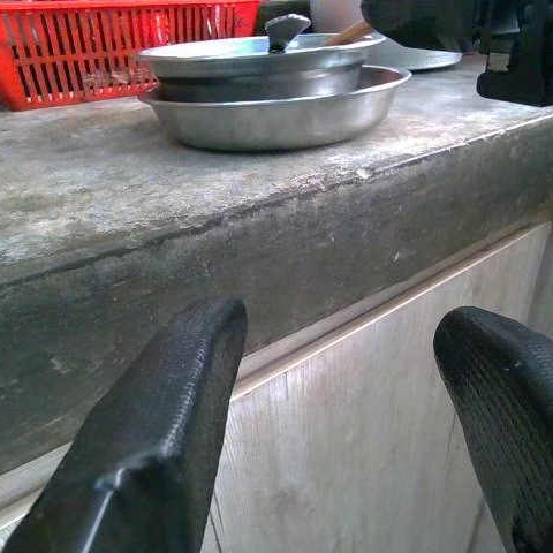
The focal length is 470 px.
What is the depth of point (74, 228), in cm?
17.9
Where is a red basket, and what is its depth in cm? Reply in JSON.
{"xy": [42, 54], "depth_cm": 40.5}
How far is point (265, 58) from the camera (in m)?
0.231
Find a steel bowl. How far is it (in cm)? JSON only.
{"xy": [310, 121], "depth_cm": 24.1}
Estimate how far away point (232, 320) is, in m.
0.090
